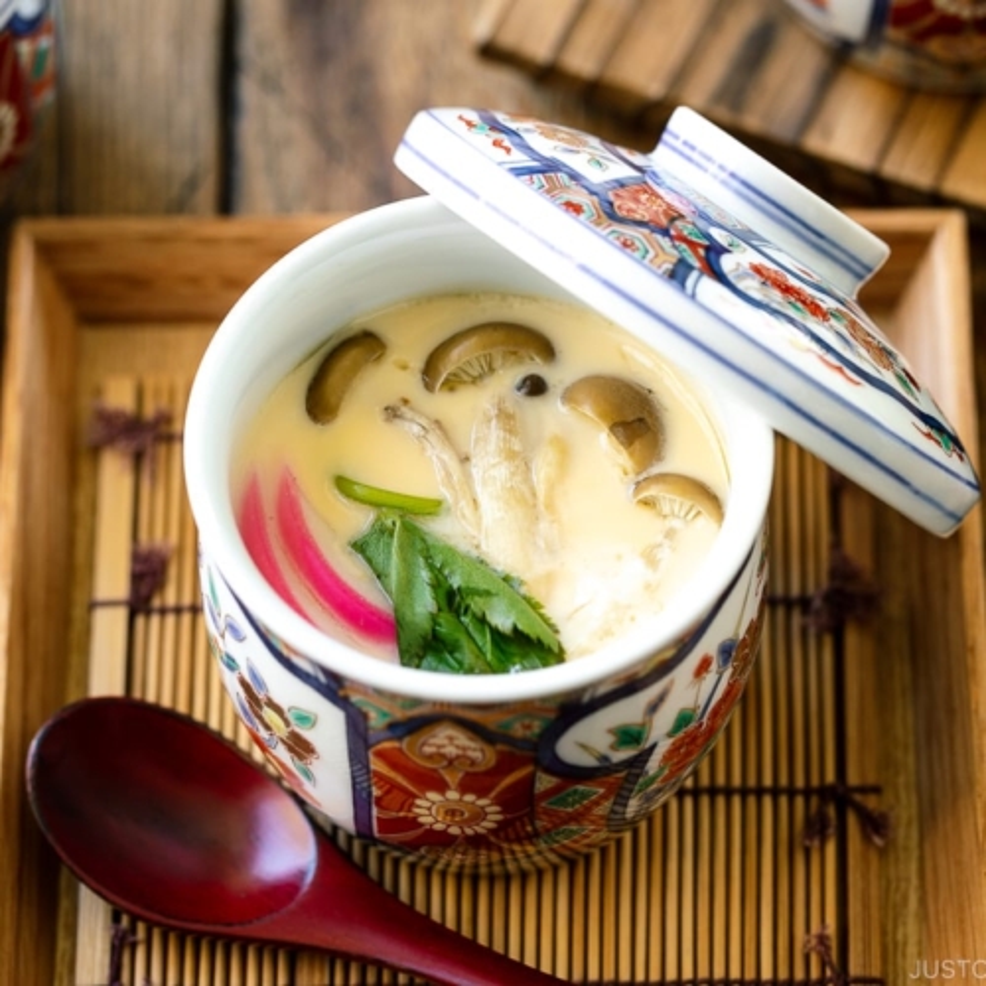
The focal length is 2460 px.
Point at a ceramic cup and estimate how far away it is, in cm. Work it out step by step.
Location: (422, 718)
Opposite edges: (257, 286), (600, 843)
Span in pixels = √((600 − 257)² + (843 − 286)²) = 654 px
Actual span ≈ 8.7 cm
Distance = focal length × actual span ÷ span in pixels = 2460 × 8.7 ÷ 654 = 32.7 cm
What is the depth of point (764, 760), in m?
0.378
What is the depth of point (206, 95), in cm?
45.2
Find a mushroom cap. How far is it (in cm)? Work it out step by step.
Location: (484, 353)
Opposite edges: (422, 369), (547, 338)
Span in pixels = √((547 − 422)² + (369 − 338)²) = 129 px
Actual span ≈ 1.9 cm
Distance = focal length × actual span ÷ span in pixels = 2460 × 1.9 ÷ 129 = 36.2 cm
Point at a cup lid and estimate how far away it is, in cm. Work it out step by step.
Location: (710, 282)
Opposite edges: (430, 109), (979, 488)
Span in pixels = √((979 − 430)² + (488 − 109)²) = 667 px
Actual span ≈ 8.6 cm
Distance = focal length × actual span ÷ span in pixels = 2460 × 8.6 ÷ 667 = 31.7 cm
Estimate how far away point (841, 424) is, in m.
0.311
